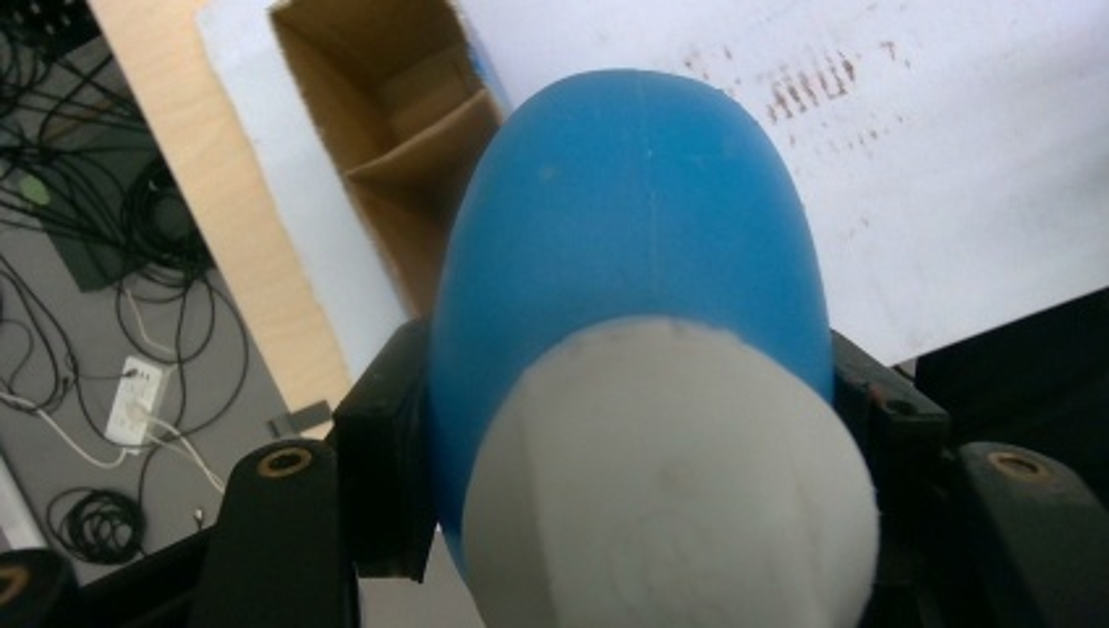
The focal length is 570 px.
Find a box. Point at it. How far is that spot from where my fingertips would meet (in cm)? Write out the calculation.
Where the fingertips would meet: at (606, 346), depth ≈ 11.2 cm
Box: at (401, 111), depth ≈ 47.2 cm
Forward = object depth - fingertip depth = 47.2 - 11.2 = 36.0 cm
Right of the fingertips ≈ -13.6 cm
Down from the fingertips ≈ -17.5 cm
Total distance = √(forward² + right² + down²) = √(36.0² + (-13.6)² + (-17.5)²) = 42.3 cm
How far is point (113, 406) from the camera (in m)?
1.17
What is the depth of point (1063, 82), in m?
0.44
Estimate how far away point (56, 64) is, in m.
1.06
